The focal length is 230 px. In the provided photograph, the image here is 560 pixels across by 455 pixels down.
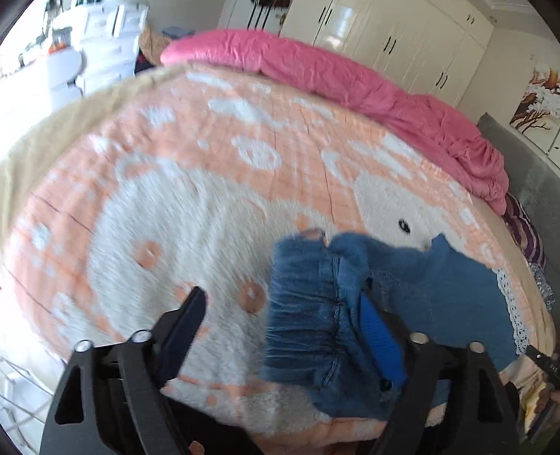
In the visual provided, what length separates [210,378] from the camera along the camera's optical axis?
0.123m

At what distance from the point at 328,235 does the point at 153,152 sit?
0.231m

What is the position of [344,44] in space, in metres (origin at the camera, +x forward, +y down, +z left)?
(1.902, -2.128, -0.742)

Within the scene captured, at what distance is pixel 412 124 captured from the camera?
74.0 cm

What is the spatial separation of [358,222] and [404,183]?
0.249 m

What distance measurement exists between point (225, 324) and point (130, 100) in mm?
417

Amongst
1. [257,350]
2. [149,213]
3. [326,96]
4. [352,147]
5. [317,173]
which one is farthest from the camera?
[326,96]

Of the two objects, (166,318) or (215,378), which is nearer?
(166,318)

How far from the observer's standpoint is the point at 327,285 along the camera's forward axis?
141 millimetres

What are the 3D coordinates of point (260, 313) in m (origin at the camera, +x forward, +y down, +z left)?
(0.161, 0.064, 0.015)

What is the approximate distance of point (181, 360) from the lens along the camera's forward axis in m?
0.070

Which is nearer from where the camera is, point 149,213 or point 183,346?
point 183,346

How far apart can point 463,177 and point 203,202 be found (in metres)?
1.043

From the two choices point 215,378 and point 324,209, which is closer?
point 215,378

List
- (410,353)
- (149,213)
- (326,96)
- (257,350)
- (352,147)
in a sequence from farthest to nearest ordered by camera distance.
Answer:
(326,96)
(352,147)
(149,213)
(257,350)
(410,353)

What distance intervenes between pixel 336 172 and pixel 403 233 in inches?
5.50

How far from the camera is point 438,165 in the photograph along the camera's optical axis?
2.407 ft

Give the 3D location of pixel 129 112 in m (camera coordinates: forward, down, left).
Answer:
(0.270, -0.186, 0.242)

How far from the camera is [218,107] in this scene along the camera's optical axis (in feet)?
1.204

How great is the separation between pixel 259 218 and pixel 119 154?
0.609 feet

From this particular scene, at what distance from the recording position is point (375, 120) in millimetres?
768

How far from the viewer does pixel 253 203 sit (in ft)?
0.760

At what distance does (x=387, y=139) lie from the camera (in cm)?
56.4
